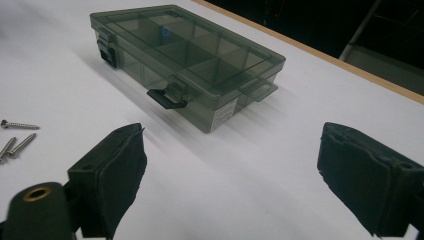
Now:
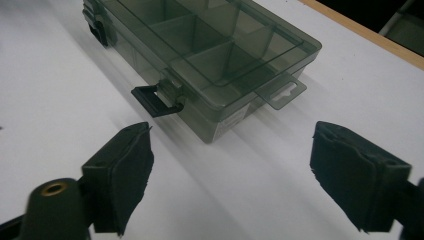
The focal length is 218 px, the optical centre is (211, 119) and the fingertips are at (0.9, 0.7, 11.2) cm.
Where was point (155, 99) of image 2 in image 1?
[165, 97]
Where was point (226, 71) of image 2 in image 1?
[216, 76]
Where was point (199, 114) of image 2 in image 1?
[200, 107]
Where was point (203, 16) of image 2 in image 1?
[193, 42]
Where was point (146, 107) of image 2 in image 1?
[160, 102]
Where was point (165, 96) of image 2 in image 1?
[172, 96]
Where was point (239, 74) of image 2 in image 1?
[227, 77]
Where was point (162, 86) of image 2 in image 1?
[170, 89]
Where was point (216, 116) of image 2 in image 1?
[214, 105]
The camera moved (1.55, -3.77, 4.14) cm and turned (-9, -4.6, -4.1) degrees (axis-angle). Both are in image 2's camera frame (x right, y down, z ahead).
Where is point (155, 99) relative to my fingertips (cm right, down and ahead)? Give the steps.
In image 1: (165, 97)
Lens distortion: small
Corrected for the turn = (165, 97) rotated by (9, 4.6, 4.1) degrees = (185, 59)
Parallax in y = 59 - 99 = -40 px
Pixels from centre = 59 - 119 = -60 px
Depth = (focal length × move down - pixels from centre × move ahead) / parallax = (218 × (-3.77) - (-60) × 4.14) / (-40) = (-821.86 - (-248.4)) / (-40) = -573.46 / (-40) = 14.3 cm
Right of the camera = (x - centre x) × depth / focal length = (155 - 211) × 14.3 / 218 = -3.7 cm
Down from the camera = (y - centre y) × depth / focal length = (99 - 119) × 14.3 / 218 = -1.3 cm
Offset = (right, down, depth) - fingertips = (-3.7, -1.3, 14.3) - (0.9, 0.7, 11.2) = (-4.6, -2.0, 3.1) cm
Would the fingertips close on that exact spot? no
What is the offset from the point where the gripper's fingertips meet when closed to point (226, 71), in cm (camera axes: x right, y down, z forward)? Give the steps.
In image 1: (216, 76)
Lens distortion: small
Corrected for the turn = (216, 76) rotated by (9, 4.6, 4.1) degrees = (239, 40)
Parallax in y = 40 - 71 = -31 px
Pixels from centre = 40 - 119 = -79 px
Depth = (focal length × move down - pixels from centre × move ahead) / parallax = (218 × (-3.77) - (-79) × 4.14) / (-31) = (-821.86 - (-327.06)) / (-31) = -494.8 / (-31) = 16.0 cm
Right of the camera = (x - centre x) × depth / focal length = (226 - 211) × 16.0 / 218 = 1.1 cm
Down from the camera = (y - centre y) × depth / focal length = (71 - 119) × 16.0 / 218 = -3.5 cm
Offset = (right, down, depth) - fingertips = (1.1, -3.5, 16.0) - (0.9, 0.7, 11.2) = (0.2, -4.2, 4.8) cm
Would the fingertips close on that exact spot? no
